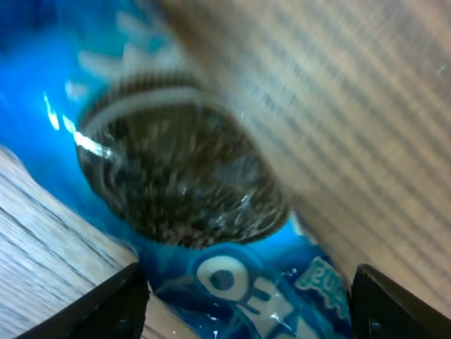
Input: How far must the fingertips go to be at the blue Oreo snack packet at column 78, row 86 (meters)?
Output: Around 0.071 m.
